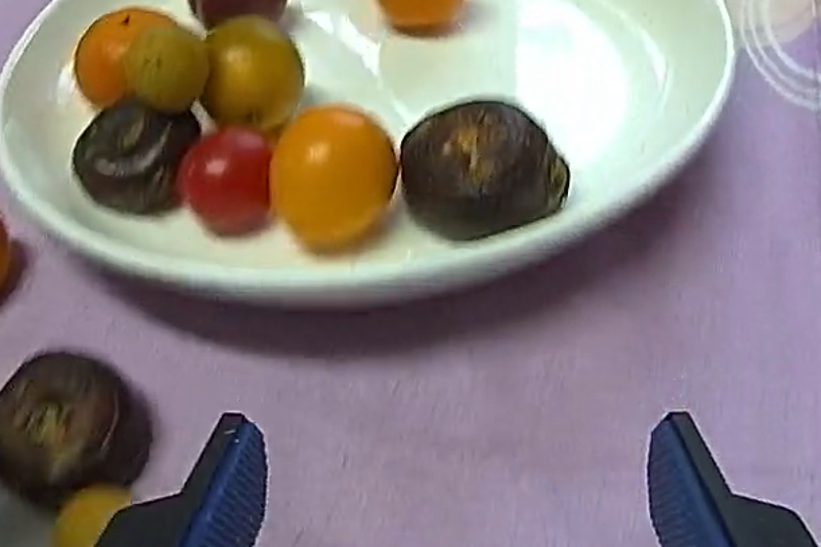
> Which way should a virtual pan shift the view, right or left, so that the red tomato at (226,169) drifts toward the edge?
right
> Looking at a transparency of this image from its reverse side, is the red tomato at (226,169) to the right or left?
right
